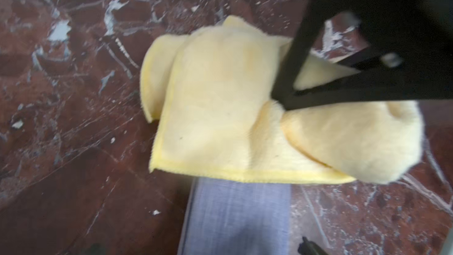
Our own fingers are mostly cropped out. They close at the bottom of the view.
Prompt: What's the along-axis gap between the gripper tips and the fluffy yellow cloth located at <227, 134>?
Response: 0.050 m

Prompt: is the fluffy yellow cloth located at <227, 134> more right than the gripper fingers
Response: yes

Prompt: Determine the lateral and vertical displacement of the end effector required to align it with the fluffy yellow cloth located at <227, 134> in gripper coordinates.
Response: right 0.015 m and up 0.033 m

